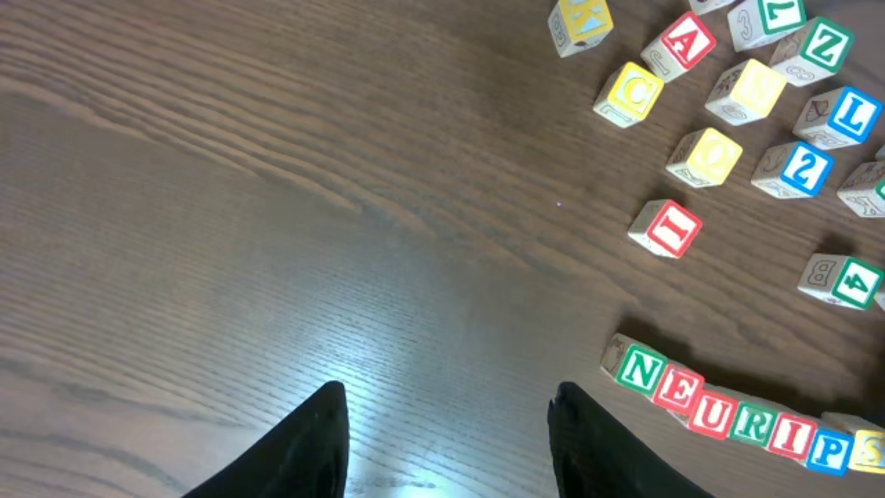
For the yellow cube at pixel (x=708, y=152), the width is 3.8 centimetres.
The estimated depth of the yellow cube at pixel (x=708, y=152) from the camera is 30.3 centimetres.
